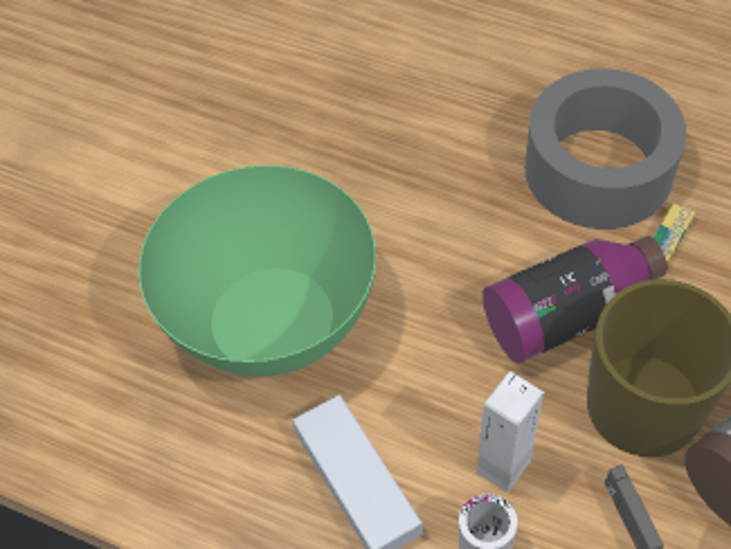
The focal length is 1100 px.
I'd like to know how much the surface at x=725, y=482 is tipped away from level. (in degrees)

Roughly 90°.

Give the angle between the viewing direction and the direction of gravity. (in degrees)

Roughly 34°.

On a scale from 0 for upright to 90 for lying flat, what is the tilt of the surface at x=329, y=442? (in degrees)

Roughly 90°.

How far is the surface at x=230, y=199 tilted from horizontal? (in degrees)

Roughly 72°.

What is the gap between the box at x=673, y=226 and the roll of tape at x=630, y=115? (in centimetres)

Roughly 0.7 cm.

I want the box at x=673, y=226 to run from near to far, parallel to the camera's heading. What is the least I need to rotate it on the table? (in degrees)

Roughly 37°.

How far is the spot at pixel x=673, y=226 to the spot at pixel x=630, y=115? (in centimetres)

Roughly 9.4 cm.

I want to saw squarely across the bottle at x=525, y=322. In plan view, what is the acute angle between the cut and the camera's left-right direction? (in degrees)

Roughly 69°.

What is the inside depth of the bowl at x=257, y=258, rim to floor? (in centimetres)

Roughly 7.3 cm.

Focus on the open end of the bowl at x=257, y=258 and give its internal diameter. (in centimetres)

Roughly 14.7 cm.

